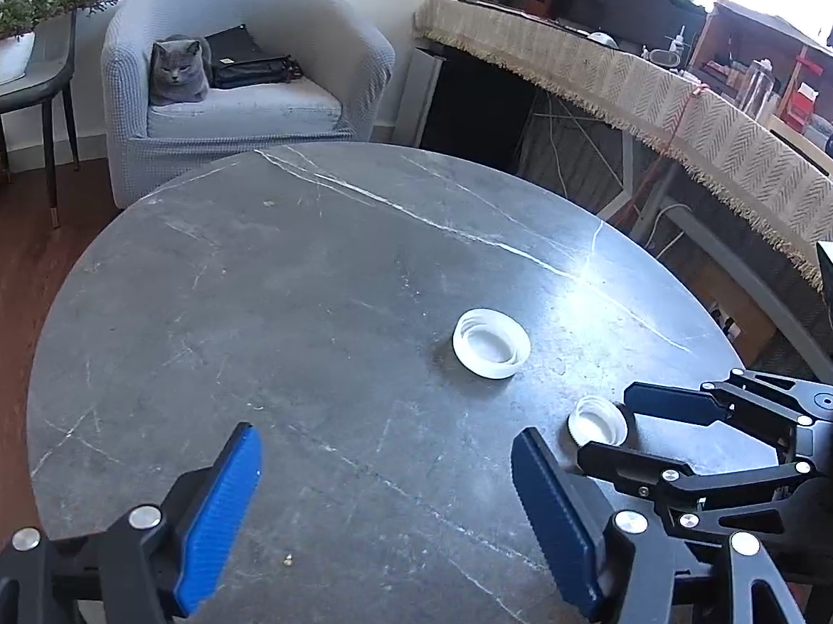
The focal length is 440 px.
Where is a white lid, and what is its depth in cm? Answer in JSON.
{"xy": [492, 346], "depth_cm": 22.7}
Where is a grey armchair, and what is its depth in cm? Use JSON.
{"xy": [346, 57], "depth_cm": 96.2}
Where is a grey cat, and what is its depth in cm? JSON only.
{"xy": [180, 61], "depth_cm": 73.9}
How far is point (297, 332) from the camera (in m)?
0.21
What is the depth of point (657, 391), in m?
0.20
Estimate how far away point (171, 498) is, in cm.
8.0
